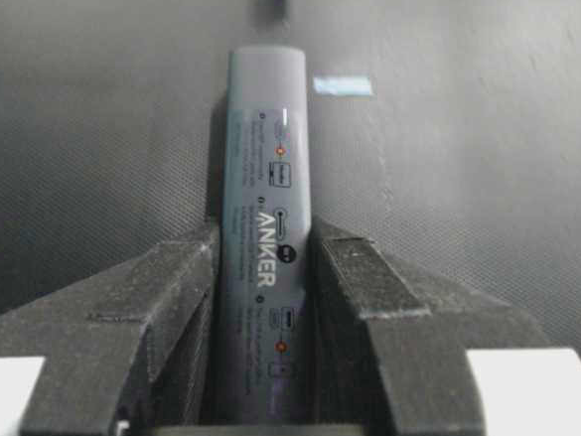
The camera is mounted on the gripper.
What's the distance to point <467, 183> from the camera position?
15.9 centimeters.

What is the distance between the camera and point <133, 149>?
15.3 centimeters.

Quick check: how far is point <247, 406> from point <93, 65>?
9.4 centimeters.

Find the distance between point <467, 183> and point <458, 273>.
2.3 centimeters.

Is it point <247, 406> or point <458, 273> that's closer to the camera?
Point <247, 406>.

Could you tell me how far apart point <346, 207> and point <133, 149> really are?
5.4 centimeters.

What's the depth to point <279, 332>?
13.8 centimeters.

Please report the distance between the lens and point <346, 207>.
15.5 centimeters.

